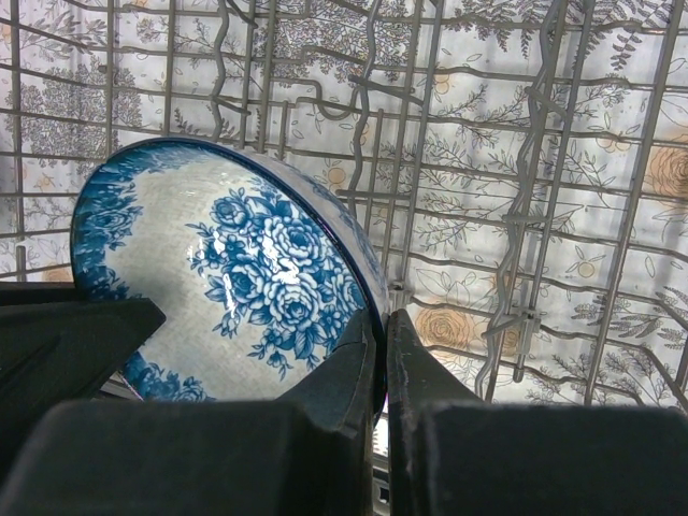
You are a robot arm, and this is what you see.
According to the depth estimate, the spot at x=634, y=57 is 24 centimeters from the camera.
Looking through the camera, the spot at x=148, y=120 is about 38 centimeters away.
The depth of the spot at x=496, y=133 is 28 centimeters.
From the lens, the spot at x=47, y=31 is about 41 centimeters away.
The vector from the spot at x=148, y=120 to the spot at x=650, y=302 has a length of 38 centimeters.
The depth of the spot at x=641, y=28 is 24 centimeters.
